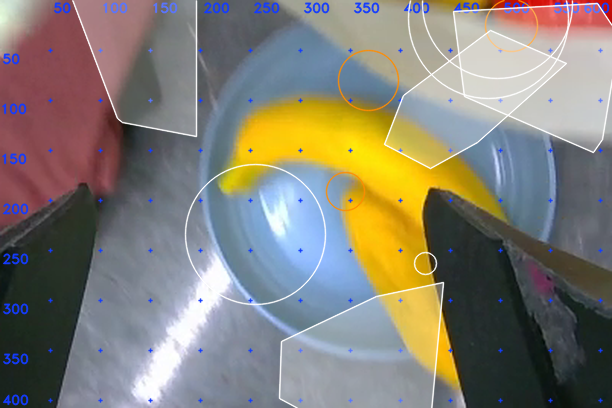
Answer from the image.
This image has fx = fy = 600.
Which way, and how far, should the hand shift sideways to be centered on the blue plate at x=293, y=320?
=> Right 1.7cm.
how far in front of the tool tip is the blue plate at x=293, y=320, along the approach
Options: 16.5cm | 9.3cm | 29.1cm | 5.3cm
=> 5.3cm
